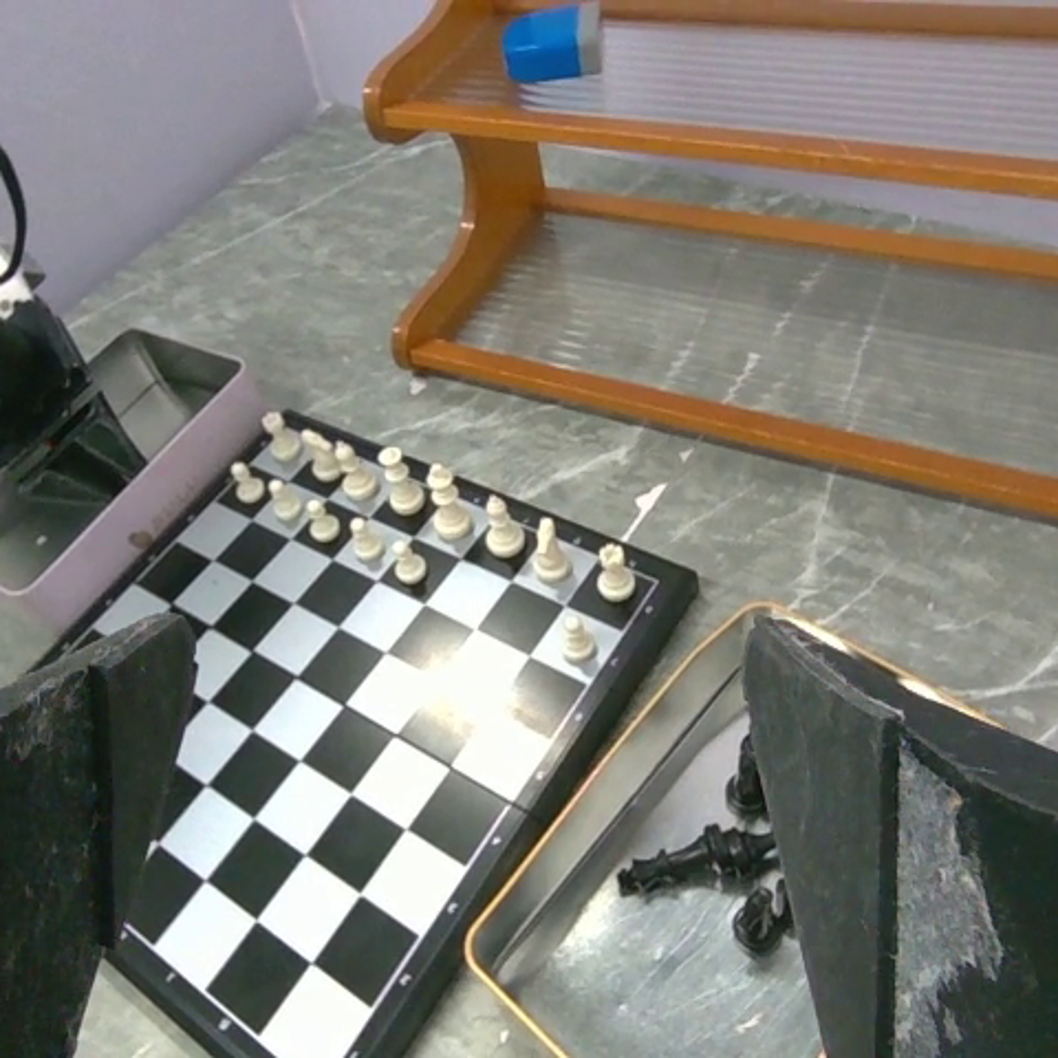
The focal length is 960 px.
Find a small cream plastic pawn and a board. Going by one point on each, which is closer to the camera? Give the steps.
Small cream plastic pawn: pixel (247, 494), depth: about 54.6 cm
Board: pixel (397, 732), depth: about 43.5 cm
Compare the depths: 43.5 < 54.6
Closer: board
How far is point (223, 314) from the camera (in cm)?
70.1
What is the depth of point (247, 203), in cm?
79.5
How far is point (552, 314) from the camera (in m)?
0.626
